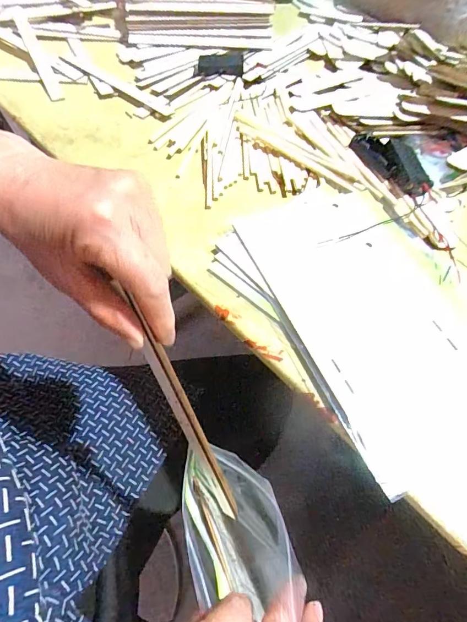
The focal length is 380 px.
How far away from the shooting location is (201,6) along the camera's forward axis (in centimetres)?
52.0

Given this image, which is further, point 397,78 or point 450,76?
point 397,78

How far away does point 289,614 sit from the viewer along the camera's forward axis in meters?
0.22

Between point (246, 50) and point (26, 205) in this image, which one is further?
point (246, 50)

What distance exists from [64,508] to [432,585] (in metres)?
0.88

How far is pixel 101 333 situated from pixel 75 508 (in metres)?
0.81

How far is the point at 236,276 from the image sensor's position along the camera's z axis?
1.018 ft

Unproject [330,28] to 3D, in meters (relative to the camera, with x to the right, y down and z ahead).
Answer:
(0.151, -0.439, 0.595)

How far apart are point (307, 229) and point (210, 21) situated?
39.0cm

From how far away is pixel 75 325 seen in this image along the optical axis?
1.07 m

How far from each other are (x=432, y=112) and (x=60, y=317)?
978 mm

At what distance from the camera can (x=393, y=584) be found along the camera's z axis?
84.9 cm

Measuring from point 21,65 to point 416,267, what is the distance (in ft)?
1.71

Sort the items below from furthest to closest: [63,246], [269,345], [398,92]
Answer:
[398,92], [269,345], [63,246]

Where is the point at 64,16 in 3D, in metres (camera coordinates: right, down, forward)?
(-0.231, -0.403, 0.524)

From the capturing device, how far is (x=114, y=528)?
13.51 inches

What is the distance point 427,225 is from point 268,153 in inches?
6.92

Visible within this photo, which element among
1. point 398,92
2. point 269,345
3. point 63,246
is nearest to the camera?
point 63,246

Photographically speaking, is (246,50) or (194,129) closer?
(194,129)

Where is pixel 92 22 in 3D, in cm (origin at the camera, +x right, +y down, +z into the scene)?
(-20.4, -41.6, 55.2)

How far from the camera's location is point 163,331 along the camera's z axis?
0.23 m

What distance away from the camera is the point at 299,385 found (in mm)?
267

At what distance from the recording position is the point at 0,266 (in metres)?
1.07
